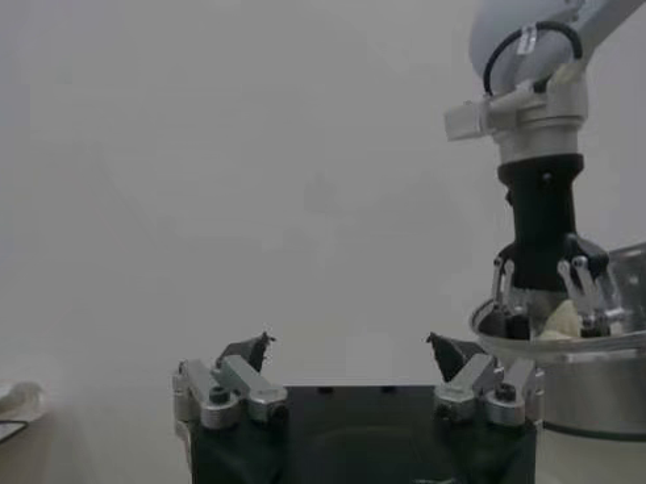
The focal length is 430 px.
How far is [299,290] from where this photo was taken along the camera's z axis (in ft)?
2.292

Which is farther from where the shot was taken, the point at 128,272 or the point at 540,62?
the point at 128,272

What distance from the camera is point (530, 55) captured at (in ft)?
0.982

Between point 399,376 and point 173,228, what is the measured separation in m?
0.438

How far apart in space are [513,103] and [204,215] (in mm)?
513

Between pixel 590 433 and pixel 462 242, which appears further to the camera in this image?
pixel 462 242

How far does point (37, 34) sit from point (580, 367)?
0.863 metres

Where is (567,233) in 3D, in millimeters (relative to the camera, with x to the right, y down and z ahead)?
(192, -7, 334)

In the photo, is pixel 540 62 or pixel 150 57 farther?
pixel 150 57

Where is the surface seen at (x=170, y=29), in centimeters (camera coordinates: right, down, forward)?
(-24.5, -34.0, 69.5)

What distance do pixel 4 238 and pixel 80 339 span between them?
8.13 inches

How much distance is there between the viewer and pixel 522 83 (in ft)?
1.008

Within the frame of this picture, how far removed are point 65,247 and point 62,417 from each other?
281 mm

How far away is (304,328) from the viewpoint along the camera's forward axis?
699 mm

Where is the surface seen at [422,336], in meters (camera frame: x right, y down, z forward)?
(0.162, 0.152, 0.695)

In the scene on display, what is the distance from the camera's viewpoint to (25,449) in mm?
715

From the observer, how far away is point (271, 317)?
0.700 meters

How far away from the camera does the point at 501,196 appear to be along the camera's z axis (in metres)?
0.691

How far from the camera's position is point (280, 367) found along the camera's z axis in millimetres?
700

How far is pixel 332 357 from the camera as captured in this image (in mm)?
698

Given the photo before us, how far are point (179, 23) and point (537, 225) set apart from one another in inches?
24.88
